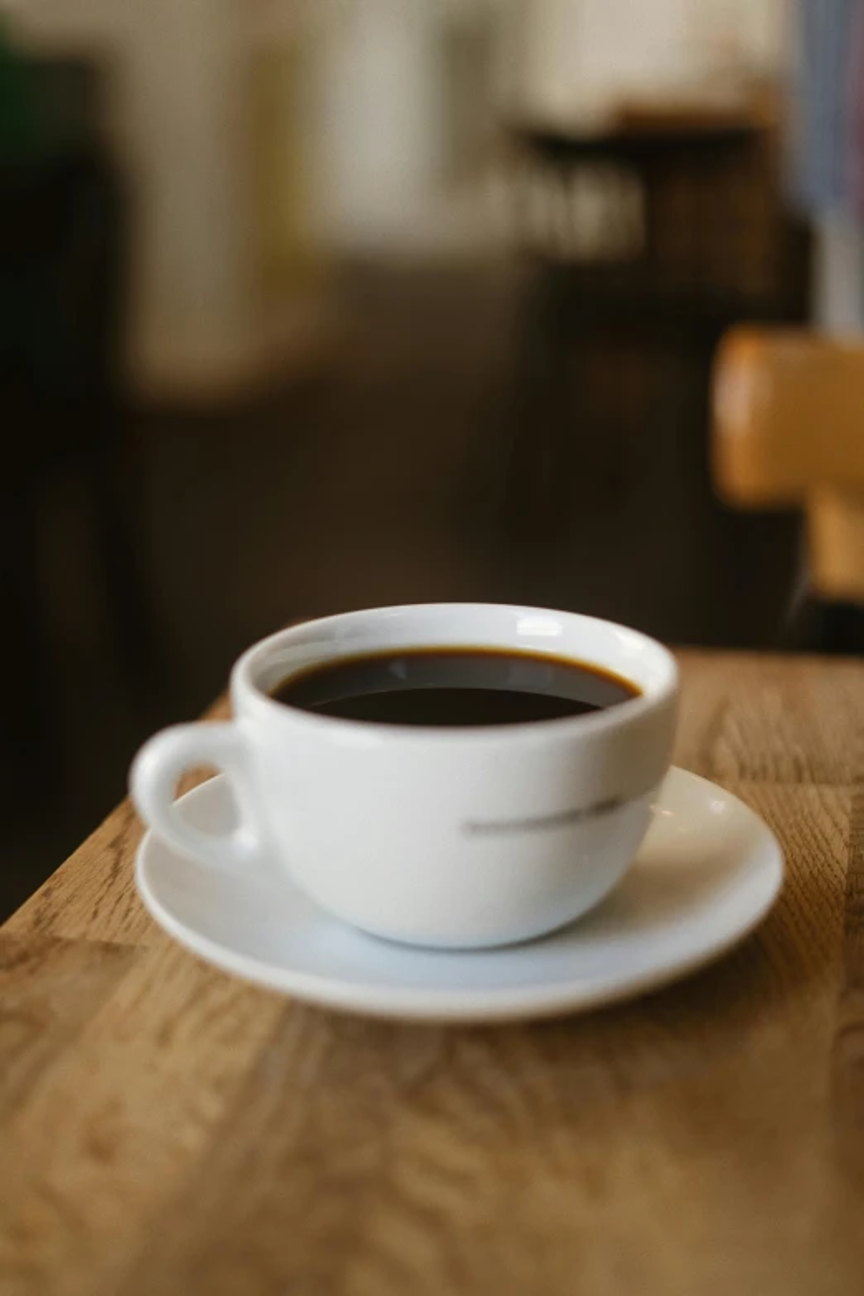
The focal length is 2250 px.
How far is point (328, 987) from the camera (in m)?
0.478
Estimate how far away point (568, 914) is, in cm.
51.1
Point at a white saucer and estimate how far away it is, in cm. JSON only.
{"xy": [533, 979], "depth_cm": 49.4}
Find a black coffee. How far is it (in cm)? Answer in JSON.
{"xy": [452, 687], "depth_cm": 55.2}
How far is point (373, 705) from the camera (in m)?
0.537
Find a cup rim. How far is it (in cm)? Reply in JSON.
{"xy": [459, 734], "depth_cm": 47.7}
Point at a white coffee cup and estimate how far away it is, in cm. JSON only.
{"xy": [431, 783], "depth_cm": 48.0}
